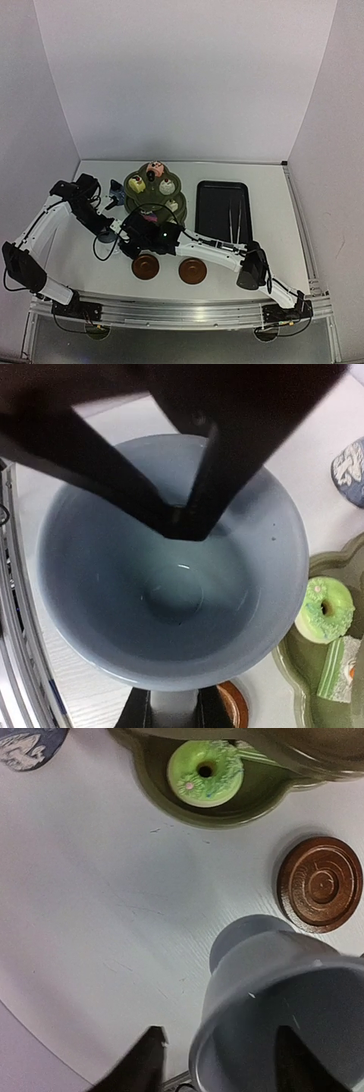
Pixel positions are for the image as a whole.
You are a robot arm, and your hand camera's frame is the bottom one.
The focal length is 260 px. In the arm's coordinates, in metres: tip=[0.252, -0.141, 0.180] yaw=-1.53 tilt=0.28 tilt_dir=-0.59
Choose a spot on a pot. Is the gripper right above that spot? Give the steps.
Pot: pixel (20, 744)
Spot straight below the gripper: (220, 1039)
Error right in the image ~ -0.166 m
Error up in the image ~ 0.184 m
Image right, in the arm's axes = (cos(yaw), sin(yaw)) = (cos(-1.53), sin(-1.53)) = (0.041, -0.999)
Image up, in the arm's axes = (-sin(yaw), cos(yaw)) = (0.999, 0.041)
Move = error right * image right + error up * image up = -0.166 * (0.041, -0.999) + 0.184 * (0.999, 0.041) = (0.177, 0.173) m
Target = tip + move = (0.252, -0.141) + (0.177, 0.173) = (0.429, 0.032) m
Distance to move = sqrt(0.177**2 + 0.173**2) = 0.248 m
Lined up (within 0.02 m)? 0.248 >= 0.02, so no
